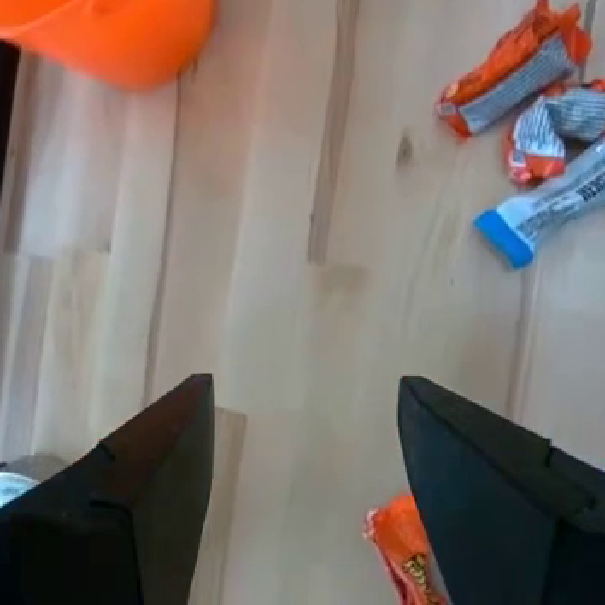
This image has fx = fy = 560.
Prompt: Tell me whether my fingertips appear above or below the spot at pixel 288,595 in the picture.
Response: above

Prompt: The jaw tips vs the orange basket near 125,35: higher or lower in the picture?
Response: lower

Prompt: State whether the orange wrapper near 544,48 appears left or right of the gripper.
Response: right

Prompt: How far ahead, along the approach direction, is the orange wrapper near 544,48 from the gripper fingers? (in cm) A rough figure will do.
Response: 20 centimeters

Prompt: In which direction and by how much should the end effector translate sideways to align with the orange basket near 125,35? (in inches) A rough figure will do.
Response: left: 3 inches

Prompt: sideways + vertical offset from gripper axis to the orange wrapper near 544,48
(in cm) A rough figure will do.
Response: right: 13 centimeters and up: 8 centimeters

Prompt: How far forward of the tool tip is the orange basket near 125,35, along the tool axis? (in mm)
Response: 215 millimeters

